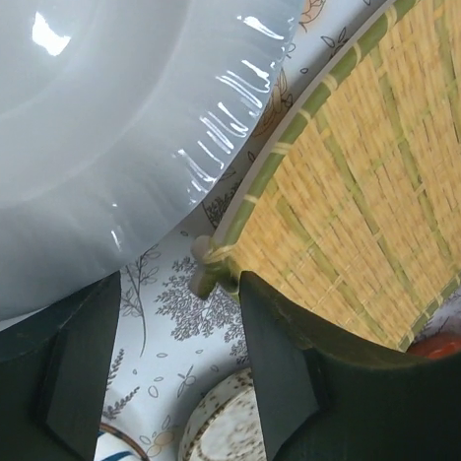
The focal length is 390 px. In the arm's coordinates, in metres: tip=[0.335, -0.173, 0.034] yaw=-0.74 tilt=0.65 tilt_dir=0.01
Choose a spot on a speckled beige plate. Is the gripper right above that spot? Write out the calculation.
Speckled beige plate: pixel (224, 433)
Going straight down, the gripper lands at: (161, 262)
Gap right in the image ~ 0.037 m
Gap up in the image ~ -0.126 m
Image right, in the arm's axes = (cos(yaw), sin(yaw)) = (cos(-0.74), sin(-0.74)) = (0.738, -0.674)
Image up, in the arm's axes = (-sin(yaw), cos(yaw)) = (0.674, 0.738)
Move = gap right * image right + gap up * image up = 0.037 * (0.738, -0.674) + (-0.126) * (0.674, 0.738) = (-0.058, -0.118) m
Target = tip + move = (0.335, -0.173) + (-0.058, -0.118) = (0.277, -0.291) m
Length of the move = sqrt((-0.058)**2 + (-0.118)**2) = 0.131 m
Lined up (within 0.02 m)? 0.131 >= 0.02, so no
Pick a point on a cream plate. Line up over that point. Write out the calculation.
Cream plate: pixel (53, 126)
Going straight down, the gripper lands at: (161, 262)
Gap right in the image ~ -0.040 m
Gap up in the image ~ 0.062 m
Image right, in the arm's axes = (cos(yaw), sin(yaw)) = (cos(-0.74), sin(-0.74)) = (0.738, -0.674)
Image up, in the arm's axes = (-sin(yaw), cos(yaw)) = (0.674, 0.738)
Move = gap right * image right + gap up * image up = -0.040 * (0.738, -0.674) + 0.062 * (0.674, 0.738) = (0.012, 0.073) m
Target = tip + move = (0.335, -0.173) + (0.012, 0.073) = (0.347, -0.100) m
Length of the move = sqrt(0.012**2 + 0.073**2) = 0.074 m
Lined up already (within 0.02 m)? 0.074 >= 0.02, so no
